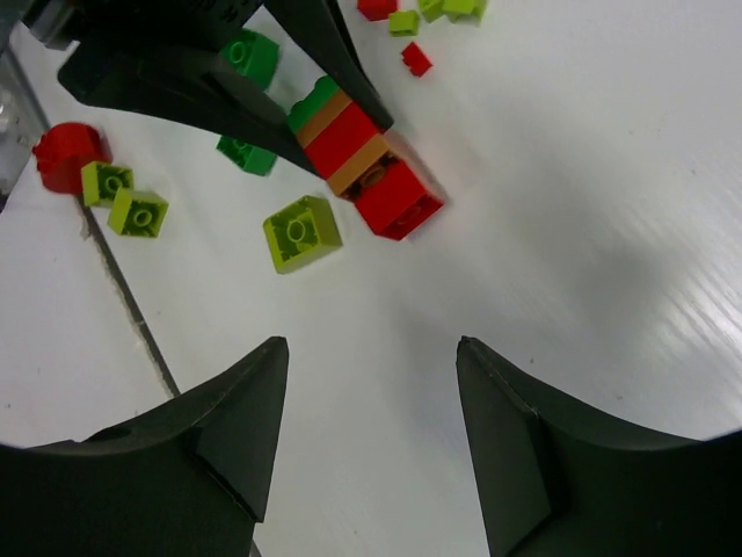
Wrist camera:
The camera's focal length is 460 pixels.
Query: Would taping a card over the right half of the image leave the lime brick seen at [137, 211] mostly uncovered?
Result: yes
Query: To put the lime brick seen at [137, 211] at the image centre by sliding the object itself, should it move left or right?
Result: right
